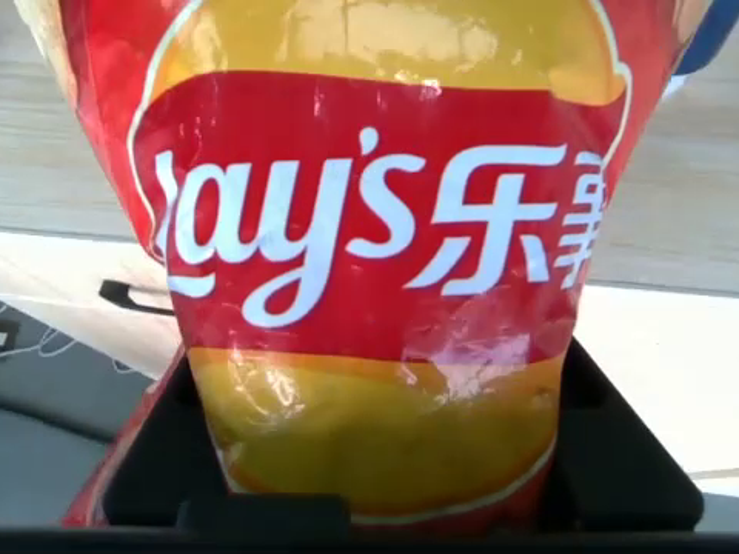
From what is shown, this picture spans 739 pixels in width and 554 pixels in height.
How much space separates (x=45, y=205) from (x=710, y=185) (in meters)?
0.376

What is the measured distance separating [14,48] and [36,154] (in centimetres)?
10.6

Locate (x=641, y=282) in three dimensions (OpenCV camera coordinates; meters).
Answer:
(0.134, 0.003, 0.256)

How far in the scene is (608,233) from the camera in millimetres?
267

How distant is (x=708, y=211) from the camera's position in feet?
0.884

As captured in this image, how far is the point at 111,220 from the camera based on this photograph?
286 mm

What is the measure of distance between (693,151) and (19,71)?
0.433 meters

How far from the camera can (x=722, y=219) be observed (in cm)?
26.7

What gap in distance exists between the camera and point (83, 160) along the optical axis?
0.303 meters

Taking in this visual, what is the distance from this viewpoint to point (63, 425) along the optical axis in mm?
1143

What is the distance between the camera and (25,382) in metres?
1.178

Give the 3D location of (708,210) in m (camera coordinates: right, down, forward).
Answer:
(0.175, -0.035, 0.269)

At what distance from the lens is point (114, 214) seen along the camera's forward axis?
0.944 ft

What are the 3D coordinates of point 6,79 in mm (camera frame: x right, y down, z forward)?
(-254, -139, 335)

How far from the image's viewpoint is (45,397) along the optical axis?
3.820 feet
